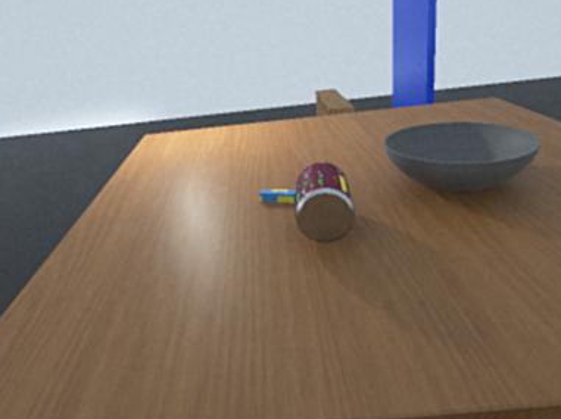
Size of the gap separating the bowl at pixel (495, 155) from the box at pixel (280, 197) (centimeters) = 15
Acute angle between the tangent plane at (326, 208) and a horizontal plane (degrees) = 90
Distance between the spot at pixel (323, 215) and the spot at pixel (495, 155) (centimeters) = 37
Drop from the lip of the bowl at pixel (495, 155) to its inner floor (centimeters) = 6
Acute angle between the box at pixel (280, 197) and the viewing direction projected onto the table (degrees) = 73
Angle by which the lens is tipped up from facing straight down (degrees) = 66
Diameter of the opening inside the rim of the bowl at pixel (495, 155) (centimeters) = 21
